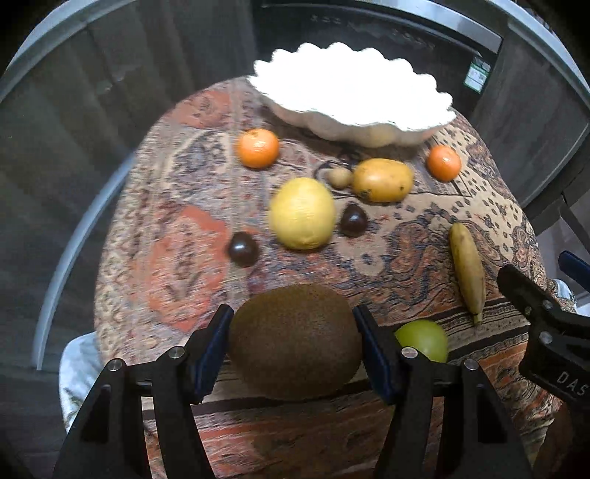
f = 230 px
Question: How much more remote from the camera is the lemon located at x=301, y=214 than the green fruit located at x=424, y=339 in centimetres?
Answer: roughly 3.8 cm

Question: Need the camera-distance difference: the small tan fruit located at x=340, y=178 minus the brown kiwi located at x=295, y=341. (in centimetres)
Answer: roughly 13.4 cm

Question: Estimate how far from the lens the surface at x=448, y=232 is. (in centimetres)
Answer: roughly 20.3 cm

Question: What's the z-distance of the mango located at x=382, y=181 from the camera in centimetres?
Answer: roughly 19.5 cm

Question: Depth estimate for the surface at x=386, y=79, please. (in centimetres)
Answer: roughly 28.9 cm

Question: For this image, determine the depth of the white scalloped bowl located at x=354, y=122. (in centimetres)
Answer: roughly 18.8 cm

